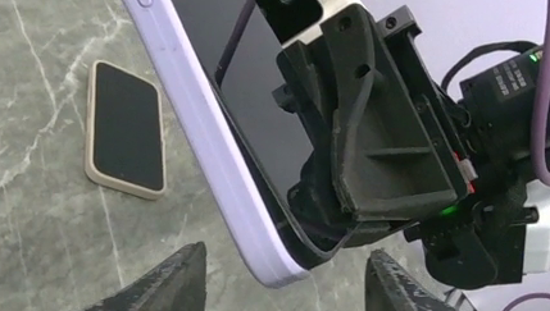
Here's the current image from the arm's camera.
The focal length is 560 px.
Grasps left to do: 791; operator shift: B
Quick one: the lilac case located at (173, 47) nearer the lens than the point at (395, 97)? True or false?
Answer: true
nearer the camera? the point at (154, 298) or the point at (377, 158)
Answer: the point at (154, 298)
How far apart are the point at (145, 59) and the lilac case located at (173, 47) in real space, point to point (millimeters)?
Answer: ~521 mm
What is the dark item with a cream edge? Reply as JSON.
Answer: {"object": "phone"}
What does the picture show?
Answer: A black robot gripper beside a large lilac-edged object, above a marble-like surface with a smaller item lying on it.
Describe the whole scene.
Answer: A black robotic gripper is at a dark-faced object with a lilac edge, close to the camera. Below is a grey, veined, marble-like surface with a phone lying on it. Two dark gripper fingertips show at the bottom edge, and cables run along the arm on the right.
depth from camera for the point at (66, 103)
In millimeters, please.
Answer: ~521 mm
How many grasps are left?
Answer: 791 grasps
